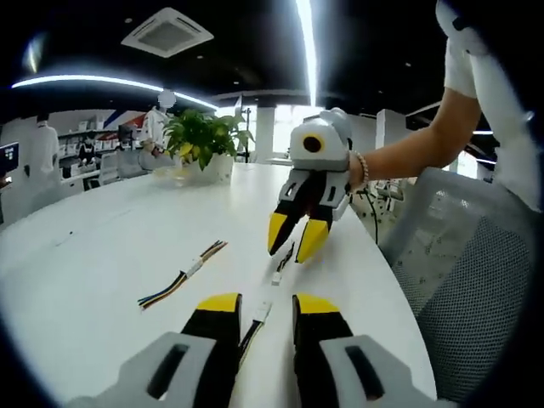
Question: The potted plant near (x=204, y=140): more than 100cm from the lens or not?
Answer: no

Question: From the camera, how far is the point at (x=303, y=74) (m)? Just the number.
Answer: 3.117

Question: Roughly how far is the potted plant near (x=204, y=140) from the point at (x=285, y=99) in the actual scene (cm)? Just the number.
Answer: 487.5

